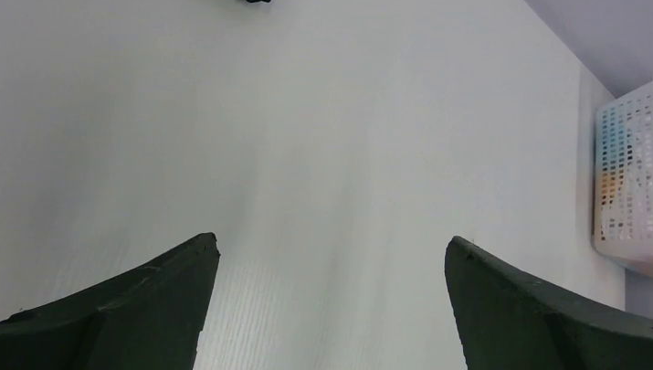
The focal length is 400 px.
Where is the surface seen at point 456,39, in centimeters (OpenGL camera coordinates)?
(16.7, 18.8, -51.2)

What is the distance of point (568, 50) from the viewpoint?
2.319 feet

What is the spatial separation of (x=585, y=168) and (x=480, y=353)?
715mm

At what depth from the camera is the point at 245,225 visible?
0.316 m

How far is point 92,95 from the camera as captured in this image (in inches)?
10.46

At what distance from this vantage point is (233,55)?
1.077ft

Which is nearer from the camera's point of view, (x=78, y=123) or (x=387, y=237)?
(x=78, y=123)

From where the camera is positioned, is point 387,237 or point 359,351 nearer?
point 359,351

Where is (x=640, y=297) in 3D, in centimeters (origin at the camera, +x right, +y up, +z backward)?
(61.4, -21.9, -75.6)

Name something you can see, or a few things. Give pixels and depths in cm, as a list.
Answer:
- basket [633,185]: 63.1 cm

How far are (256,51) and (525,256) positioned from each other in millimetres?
449

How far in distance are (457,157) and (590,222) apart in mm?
371

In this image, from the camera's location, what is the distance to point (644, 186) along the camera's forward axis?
61.3 centimetres

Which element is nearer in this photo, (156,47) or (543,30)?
(156,47)

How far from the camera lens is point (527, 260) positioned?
21.79 inches

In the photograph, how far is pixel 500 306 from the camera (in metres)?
0.098

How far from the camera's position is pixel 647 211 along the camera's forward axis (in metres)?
0.598

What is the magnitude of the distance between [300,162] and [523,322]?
0.278 meters
